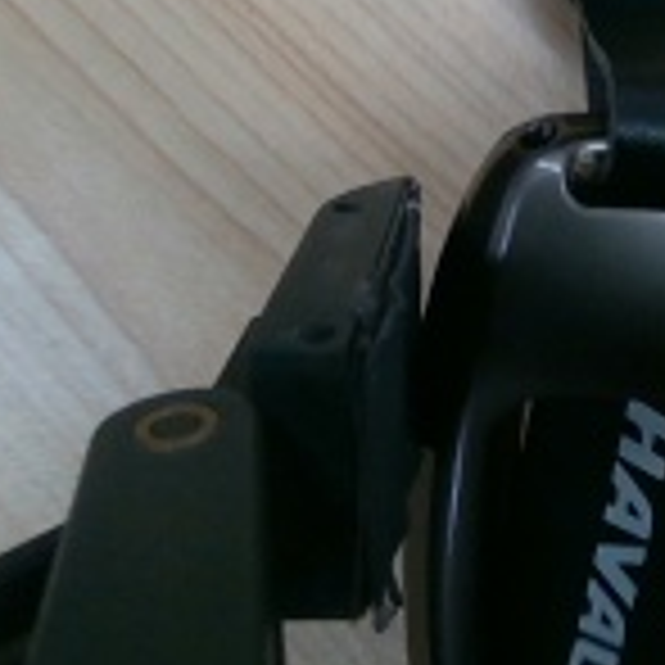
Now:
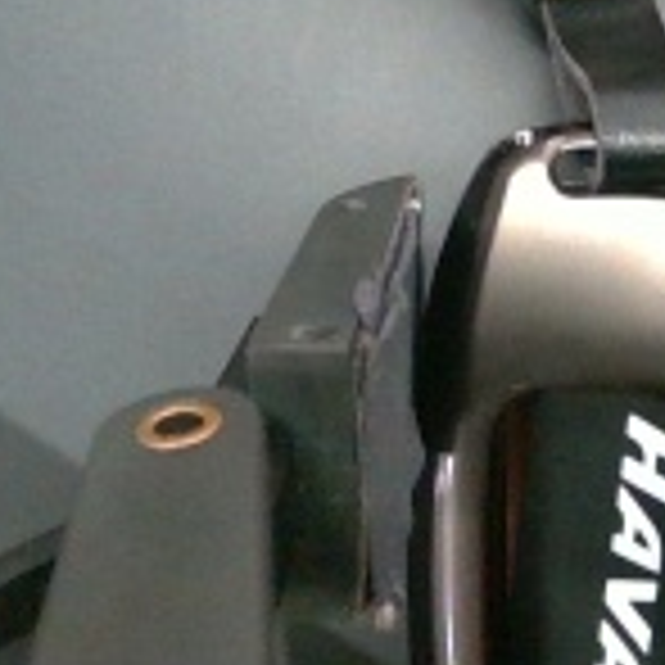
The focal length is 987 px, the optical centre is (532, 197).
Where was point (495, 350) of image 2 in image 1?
moved
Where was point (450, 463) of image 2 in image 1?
moved
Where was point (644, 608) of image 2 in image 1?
moved
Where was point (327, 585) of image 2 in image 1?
on the gripper
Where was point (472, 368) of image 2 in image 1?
moved
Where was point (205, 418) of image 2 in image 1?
on the gripper
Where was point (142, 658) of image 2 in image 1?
on the gripper
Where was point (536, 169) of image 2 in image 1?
moved
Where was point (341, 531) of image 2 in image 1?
on the gripper
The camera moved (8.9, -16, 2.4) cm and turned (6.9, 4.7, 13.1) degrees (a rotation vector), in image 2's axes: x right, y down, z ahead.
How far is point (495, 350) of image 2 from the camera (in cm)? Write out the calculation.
In image 1: it moved, so can't triangulate
Depth by eye ≈ 8.9 cm
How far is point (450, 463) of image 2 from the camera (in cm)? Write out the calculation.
In image 1: it moved, so can't triangulate
Depth by eye ≈ 8.9 cm
